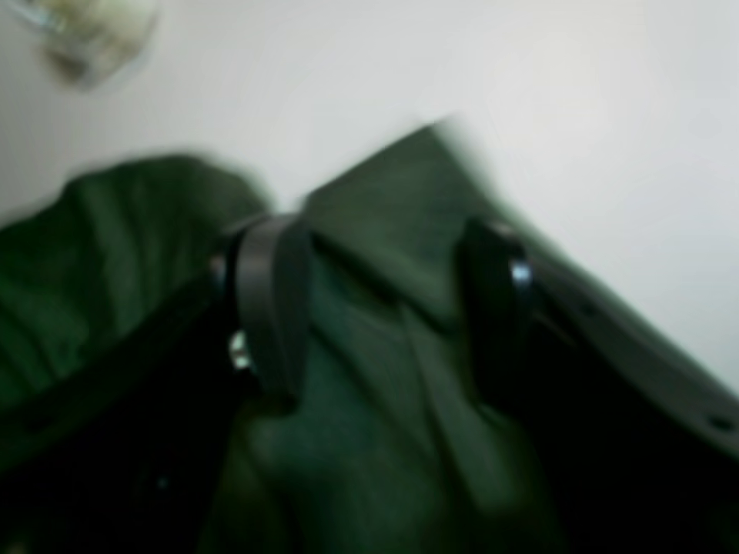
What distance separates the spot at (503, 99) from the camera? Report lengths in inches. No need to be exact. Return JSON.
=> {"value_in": 5}
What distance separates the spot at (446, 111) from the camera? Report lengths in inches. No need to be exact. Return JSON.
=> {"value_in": 5}
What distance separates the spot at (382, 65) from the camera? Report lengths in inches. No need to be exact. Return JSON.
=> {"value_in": 5}
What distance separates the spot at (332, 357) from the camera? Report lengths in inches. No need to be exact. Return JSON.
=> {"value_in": 4}
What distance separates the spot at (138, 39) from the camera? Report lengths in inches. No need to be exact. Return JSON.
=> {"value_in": 8}
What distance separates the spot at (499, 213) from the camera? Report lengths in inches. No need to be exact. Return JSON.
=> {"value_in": 4}
